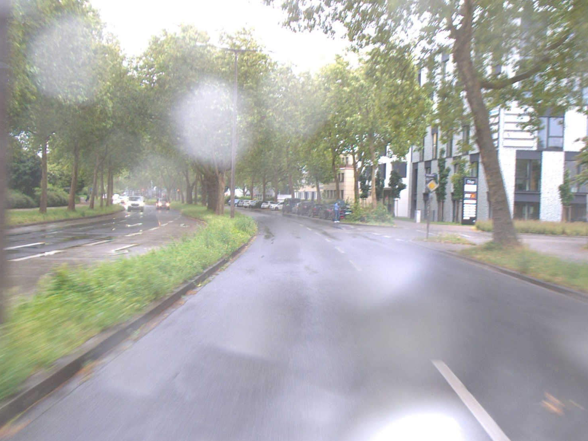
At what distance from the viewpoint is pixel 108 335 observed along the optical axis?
23.3 ft

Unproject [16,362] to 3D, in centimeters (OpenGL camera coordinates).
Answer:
(-217, -106, -518)

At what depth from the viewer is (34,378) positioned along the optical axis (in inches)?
202

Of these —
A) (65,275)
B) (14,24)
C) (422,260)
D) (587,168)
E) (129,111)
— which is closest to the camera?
(14,24)

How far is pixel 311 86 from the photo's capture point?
54.2m

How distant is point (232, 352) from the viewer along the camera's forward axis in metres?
6.76

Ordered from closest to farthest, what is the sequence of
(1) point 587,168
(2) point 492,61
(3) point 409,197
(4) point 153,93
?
(2) point 492,61 < (1) point 587,168 < (4) point 153,93 < (3) point 409,197

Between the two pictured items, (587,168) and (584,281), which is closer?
(584,281)

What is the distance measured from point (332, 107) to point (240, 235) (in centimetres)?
3770

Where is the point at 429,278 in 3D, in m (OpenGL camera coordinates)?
(2.88, -1.18, -13.58)

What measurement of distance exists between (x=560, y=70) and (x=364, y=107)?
3670 cm

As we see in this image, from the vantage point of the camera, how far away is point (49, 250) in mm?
19872

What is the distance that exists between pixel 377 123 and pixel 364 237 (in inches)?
1017

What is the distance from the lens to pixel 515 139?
5510cm

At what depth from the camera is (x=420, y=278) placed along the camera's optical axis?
13.7m

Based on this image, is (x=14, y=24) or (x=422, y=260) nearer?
(x=14, y=24)

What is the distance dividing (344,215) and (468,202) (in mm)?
10508

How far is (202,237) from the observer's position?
19794 millimetres

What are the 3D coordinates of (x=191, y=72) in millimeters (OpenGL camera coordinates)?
(-8759, 12053, -55359)

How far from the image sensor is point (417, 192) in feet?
248

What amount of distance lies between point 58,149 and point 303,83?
2440 cm

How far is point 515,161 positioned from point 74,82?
3617 centimetres

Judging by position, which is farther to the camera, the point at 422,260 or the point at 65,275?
the point at 422,260
